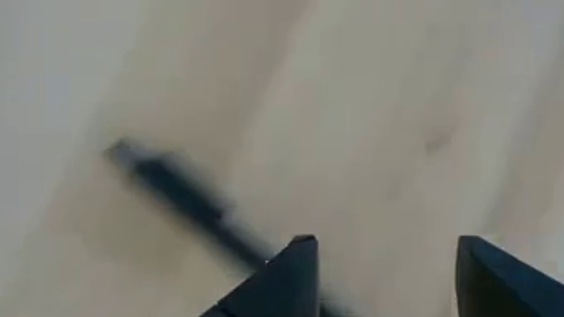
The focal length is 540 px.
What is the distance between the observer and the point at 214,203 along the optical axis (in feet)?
0.607

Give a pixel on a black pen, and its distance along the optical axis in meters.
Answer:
(178, 186), 0.182 meters

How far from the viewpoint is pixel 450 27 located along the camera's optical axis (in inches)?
7.91

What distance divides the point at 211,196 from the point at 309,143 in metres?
0.039

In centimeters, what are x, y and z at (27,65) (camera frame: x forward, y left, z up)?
(17.7, 8.0, 2.9)

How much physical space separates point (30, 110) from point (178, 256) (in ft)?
0.217

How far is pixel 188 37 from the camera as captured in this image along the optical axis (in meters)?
0.185

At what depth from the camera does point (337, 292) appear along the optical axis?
19.2cm

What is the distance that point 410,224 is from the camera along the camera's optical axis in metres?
0.197

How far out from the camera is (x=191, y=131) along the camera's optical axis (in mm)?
185

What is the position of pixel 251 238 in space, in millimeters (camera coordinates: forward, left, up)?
(187, 10, -28)

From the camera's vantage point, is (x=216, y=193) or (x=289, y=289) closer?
(x=289, y=289)

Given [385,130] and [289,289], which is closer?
[289,289]

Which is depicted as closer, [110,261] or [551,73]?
[110,261]

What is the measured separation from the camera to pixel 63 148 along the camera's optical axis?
0.178m

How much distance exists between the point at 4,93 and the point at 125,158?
0.137ft

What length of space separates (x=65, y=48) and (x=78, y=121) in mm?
24

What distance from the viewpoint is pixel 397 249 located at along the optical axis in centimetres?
19.6
